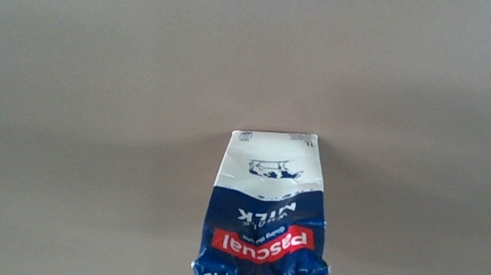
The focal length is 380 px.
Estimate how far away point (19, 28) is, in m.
0.288
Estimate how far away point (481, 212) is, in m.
0.360
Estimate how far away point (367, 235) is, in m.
0.372
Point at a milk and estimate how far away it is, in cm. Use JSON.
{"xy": [262, 264], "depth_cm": 17.5}
